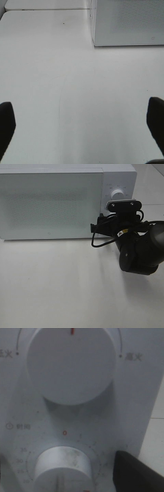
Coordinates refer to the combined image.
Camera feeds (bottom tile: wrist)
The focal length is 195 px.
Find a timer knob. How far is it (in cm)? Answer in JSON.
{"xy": [62, 472], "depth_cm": 11.3}
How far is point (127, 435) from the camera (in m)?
0.118
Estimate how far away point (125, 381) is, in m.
0.101
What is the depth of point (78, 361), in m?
0.080
